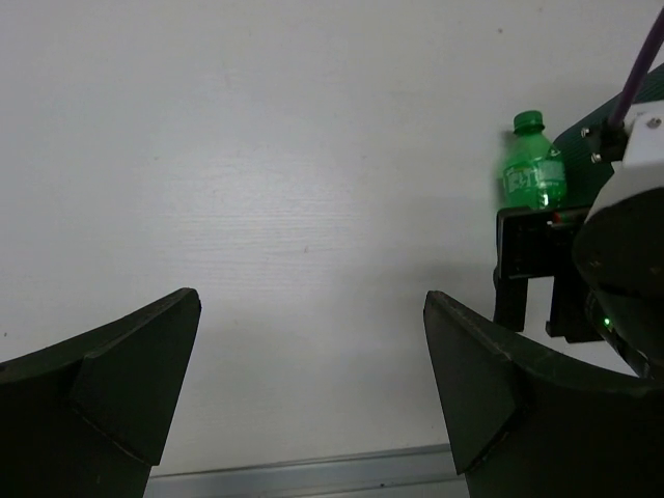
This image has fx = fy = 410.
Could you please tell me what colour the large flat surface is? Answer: White or light grey
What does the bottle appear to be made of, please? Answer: Plastic, it seems
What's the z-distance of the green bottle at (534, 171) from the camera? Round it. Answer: 42 cm
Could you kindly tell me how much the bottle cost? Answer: Sorry, the photo can't show that
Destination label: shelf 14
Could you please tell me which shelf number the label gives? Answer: Shelf 14
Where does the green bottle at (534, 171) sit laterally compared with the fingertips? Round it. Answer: 22 cm to the right
